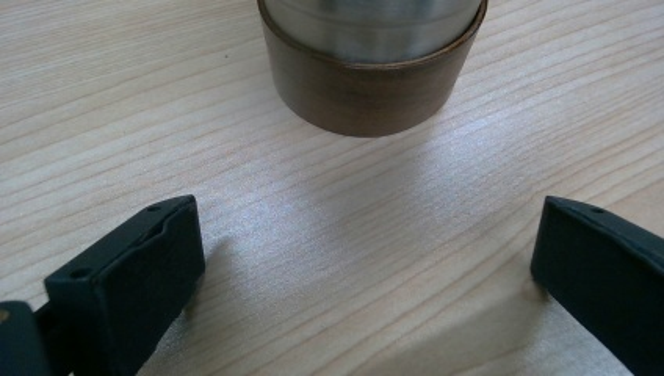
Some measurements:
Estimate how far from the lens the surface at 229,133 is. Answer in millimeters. 118 millimeters.
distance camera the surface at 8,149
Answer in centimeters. 11.5 centimeters.
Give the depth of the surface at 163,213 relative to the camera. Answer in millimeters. 72 millimeters.
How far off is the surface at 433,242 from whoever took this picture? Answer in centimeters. 10.1 centimeters.
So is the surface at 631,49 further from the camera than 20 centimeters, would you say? No.
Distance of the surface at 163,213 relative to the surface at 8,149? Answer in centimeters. 8.7 centimeters.
